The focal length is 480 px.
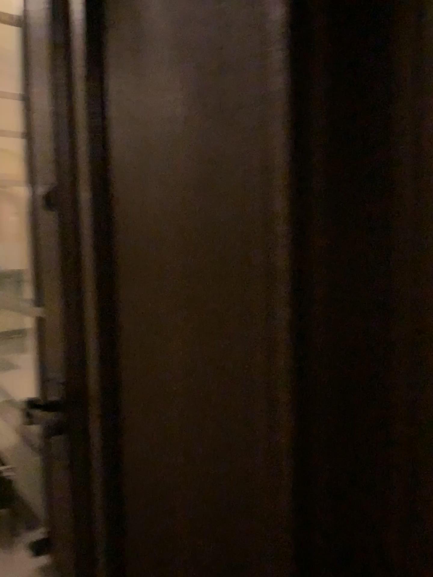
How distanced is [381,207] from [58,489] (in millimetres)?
966

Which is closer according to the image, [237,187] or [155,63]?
[237,187]

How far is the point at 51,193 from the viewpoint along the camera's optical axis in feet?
3.31

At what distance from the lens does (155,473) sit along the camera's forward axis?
80 cm

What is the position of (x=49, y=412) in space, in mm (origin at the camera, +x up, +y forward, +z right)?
(-287, 1059, -365)

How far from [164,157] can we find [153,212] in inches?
3.3

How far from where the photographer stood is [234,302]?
65 cm

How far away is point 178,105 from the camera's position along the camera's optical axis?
2.32 feet

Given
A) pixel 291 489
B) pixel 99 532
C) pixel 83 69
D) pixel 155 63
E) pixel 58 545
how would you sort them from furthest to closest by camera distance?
pixel 58 545, pixel 99 532, pixel 83 69, pixel 155 63, pixel 291 489

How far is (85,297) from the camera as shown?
0.88 m

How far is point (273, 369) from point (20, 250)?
768mm

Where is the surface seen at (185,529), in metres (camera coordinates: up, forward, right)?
(-0.38, 0.75, -0.05)

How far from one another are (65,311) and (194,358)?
425mm

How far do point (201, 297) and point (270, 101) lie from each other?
0.89 ft

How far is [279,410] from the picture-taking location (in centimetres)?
59

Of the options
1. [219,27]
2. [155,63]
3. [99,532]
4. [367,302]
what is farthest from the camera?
[99,532]

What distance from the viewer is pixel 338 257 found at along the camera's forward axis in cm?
52

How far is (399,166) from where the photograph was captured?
17.6 inches

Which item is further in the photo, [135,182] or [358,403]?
[135,182]

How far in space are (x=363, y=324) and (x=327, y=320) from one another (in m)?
0.06

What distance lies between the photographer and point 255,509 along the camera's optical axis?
0.64 meters

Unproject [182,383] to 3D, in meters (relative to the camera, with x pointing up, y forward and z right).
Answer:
(-0.16, 0.74, -0.05)

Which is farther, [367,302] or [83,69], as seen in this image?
[83,69]
